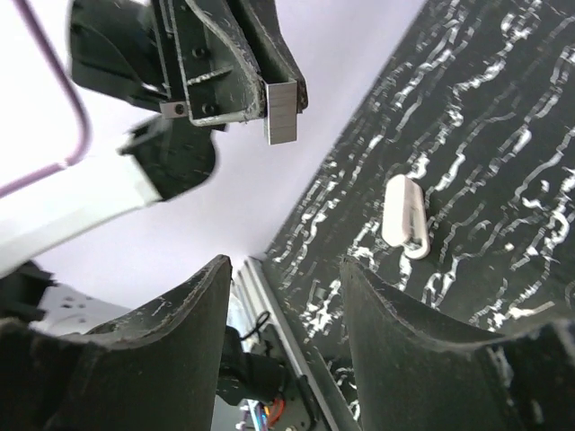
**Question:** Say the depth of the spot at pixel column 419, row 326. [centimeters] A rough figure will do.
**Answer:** 7 cm.

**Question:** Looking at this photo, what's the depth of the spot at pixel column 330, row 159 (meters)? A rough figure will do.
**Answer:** 0.68 m.

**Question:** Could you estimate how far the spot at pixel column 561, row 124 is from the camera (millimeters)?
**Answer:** 350 mm.

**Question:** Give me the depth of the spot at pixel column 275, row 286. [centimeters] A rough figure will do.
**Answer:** 66 cm.

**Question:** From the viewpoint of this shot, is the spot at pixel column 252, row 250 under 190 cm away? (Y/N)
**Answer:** Y.

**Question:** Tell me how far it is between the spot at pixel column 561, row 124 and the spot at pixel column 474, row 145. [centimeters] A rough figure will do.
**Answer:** 9 cm.

